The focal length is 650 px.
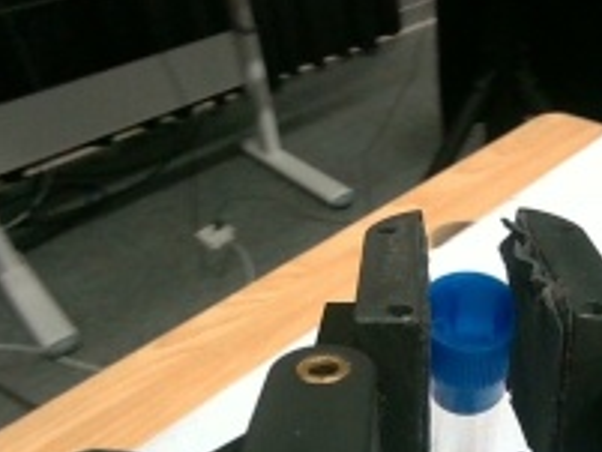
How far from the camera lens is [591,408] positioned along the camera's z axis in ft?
0.24

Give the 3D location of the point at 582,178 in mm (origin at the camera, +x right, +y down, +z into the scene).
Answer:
(242, -42, 531)

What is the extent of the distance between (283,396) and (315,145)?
1992 mm

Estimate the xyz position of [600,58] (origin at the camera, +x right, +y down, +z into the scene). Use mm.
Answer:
(602, -340, 1241)

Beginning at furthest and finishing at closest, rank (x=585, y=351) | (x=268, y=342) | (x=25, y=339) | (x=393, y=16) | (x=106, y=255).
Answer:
(x=393, y=16), (x=106, y=255), (x=25, y=339), (x=268, y=342), (x=585, y=351)

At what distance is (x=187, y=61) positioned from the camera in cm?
176.7

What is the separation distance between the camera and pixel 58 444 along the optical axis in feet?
1.36

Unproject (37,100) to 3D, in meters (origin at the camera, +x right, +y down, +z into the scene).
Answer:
(-0.592, -0.287, 1.614)

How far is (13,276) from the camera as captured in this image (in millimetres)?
1625

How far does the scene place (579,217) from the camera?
48.6 centimetres

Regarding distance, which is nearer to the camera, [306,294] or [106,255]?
[306,294]

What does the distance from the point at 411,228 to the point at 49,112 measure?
5.499 ft

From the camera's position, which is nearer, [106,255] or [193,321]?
[193,321]

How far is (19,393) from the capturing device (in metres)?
1.36

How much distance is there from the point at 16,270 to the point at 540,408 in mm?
1707

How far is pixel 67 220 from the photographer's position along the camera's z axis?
1888 mm

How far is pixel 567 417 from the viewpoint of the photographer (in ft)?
0.24

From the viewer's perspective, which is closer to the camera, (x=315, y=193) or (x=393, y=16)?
(x=315, y=193)

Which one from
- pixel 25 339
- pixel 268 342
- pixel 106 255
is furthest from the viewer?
pixel 106 255

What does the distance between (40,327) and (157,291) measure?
243 mm

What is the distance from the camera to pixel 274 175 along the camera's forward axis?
6.254 feet

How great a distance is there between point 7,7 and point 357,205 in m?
1.02

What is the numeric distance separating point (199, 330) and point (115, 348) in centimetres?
99.1
